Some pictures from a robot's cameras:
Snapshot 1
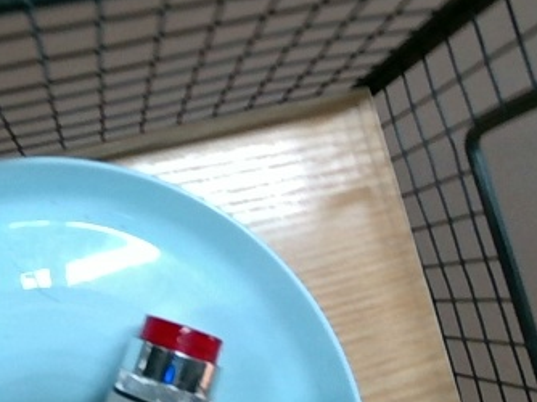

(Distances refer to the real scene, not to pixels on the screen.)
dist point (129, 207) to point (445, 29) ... 13.0 cm.
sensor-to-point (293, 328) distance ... 21.6 cm.
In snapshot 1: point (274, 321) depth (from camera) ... 21.6 cm.
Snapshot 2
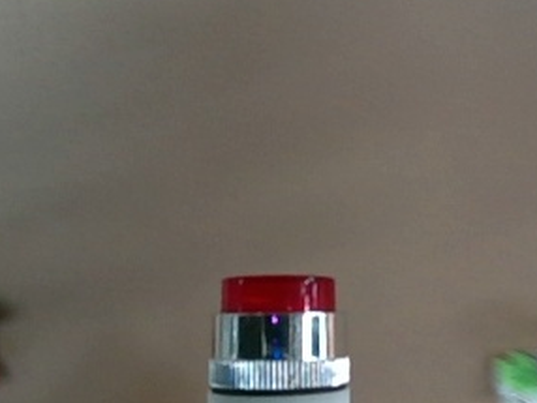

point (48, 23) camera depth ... 36.0 cm.
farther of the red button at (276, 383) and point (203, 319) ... Point (203, 319).
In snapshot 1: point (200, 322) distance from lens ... 21.2 cm.
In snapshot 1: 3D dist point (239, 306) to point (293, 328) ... 2.0 cm.
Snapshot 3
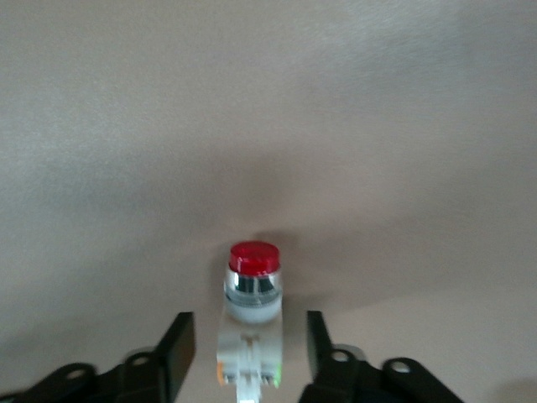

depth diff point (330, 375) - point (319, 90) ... -4.3 cm.
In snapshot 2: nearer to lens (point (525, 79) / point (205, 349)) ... Point (525, 79).
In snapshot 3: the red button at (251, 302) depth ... 14.6 cm.
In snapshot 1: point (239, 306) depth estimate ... 21.6 cm.
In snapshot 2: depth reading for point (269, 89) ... 36.0 cm.
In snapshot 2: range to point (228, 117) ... 36.9 cm.
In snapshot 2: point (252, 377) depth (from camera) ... 14.0 cm.
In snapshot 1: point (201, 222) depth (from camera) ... 20.8 cm.
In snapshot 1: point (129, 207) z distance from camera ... 20.4 cm.
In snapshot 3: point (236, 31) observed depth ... 13.8 cm.
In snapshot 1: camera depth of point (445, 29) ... 23.5 cm.
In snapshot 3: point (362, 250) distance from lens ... 16.9 cm.
